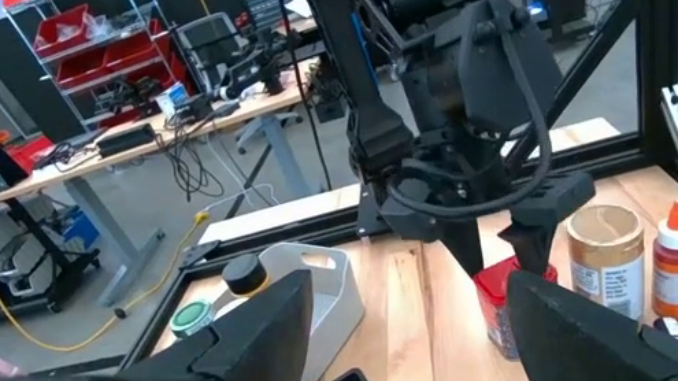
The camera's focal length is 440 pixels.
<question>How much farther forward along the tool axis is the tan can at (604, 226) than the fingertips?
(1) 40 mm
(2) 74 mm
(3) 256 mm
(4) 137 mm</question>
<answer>3</answer>
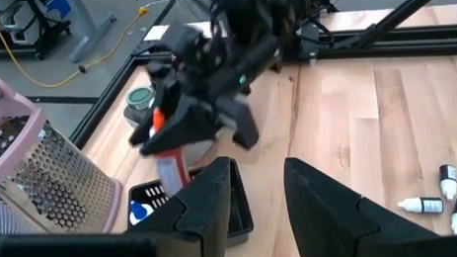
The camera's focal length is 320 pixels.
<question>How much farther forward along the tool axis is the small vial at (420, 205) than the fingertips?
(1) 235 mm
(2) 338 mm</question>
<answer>1</answer>
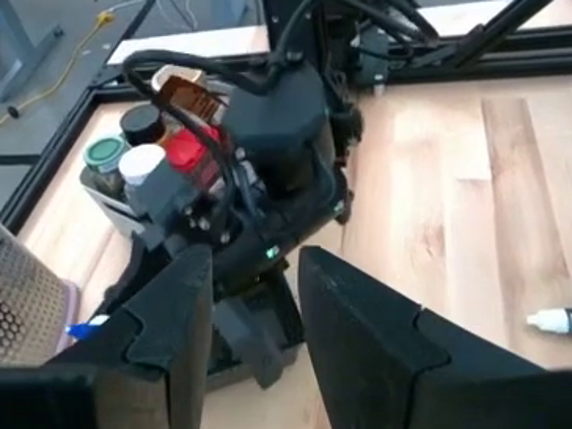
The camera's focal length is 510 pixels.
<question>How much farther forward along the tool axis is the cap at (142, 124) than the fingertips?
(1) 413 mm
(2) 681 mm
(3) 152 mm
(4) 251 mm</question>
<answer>1</answer>
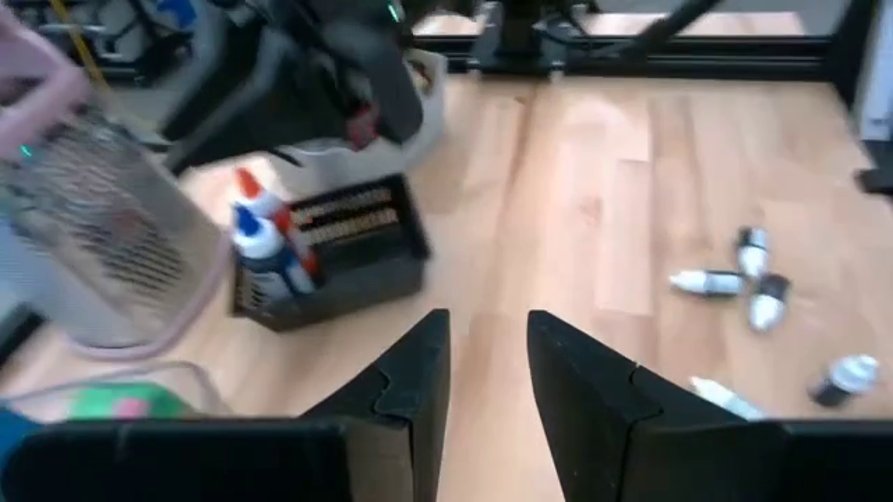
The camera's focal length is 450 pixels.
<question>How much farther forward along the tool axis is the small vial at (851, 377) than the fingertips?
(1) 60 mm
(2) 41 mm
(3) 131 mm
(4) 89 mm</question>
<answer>3</answer>
